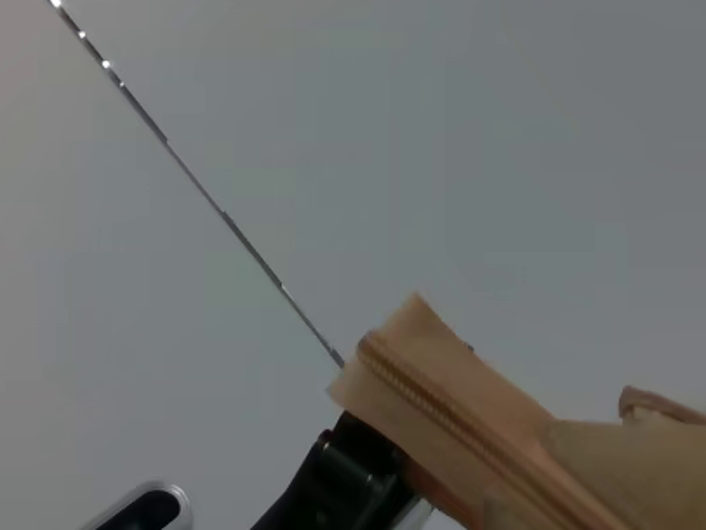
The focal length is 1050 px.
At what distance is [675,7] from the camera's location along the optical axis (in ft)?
2.406

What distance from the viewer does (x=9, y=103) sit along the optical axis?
691 mm

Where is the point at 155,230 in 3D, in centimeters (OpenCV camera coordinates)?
(-13.1, -2.3, 70.3)

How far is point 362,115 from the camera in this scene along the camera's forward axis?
0.715 meters

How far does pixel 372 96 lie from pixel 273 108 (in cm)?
6.8

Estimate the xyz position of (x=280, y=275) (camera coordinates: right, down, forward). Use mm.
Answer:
(-49, 7, 714)

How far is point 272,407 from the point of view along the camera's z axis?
716 mm

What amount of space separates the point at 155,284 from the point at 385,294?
6.07 inches

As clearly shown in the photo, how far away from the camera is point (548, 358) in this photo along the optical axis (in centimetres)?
73.6

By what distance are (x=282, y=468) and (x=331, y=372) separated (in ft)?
0.235

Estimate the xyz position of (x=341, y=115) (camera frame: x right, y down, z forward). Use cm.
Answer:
(-0.8, -10.2, 71.3)

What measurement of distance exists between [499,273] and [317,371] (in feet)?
0.469

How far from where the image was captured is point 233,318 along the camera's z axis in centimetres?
71.1

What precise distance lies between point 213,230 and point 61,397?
0.146 m

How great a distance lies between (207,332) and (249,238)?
6.9 centimetres

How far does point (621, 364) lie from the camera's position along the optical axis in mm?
741

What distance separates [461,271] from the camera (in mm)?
727

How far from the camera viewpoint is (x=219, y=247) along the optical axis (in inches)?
27.89
